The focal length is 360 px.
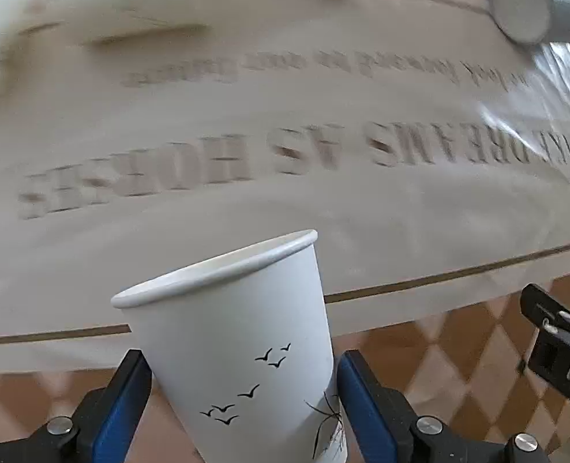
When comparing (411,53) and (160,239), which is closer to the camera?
(160,239)

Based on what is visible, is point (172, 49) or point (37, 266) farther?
point (172, 49)

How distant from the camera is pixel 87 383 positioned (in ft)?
0.60

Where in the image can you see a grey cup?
(539, 6)

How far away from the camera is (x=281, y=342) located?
3.56 inches

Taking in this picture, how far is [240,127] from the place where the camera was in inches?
8.37

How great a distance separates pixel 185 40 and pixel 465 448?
10.23 inches

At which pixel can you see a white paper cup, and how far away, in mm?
[240, 366], 86 mm

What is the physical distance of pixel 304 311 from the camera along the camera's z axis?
9.7cm

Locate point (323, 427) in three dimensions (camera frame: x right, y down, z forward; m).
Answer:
(0.013, 0.060, 0.097)

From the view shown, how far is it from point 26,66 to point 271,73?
18.4 centimetres

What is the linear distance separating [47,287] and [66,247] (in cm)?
2.9

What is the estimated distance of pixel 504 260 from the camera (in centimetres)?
23.6

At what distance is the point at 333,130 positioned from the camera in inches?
8.74

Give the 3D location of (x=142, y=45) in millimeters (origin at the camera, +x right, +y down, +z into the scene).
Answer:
(-94, -132, 208)

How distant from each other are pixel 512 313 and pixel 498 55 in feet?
0.75

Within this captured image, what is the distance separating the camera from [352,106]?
226 mm

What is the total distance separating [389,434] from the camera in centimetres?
7.2

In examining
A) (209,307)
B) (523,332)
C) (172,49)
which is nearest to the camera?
(209,307)
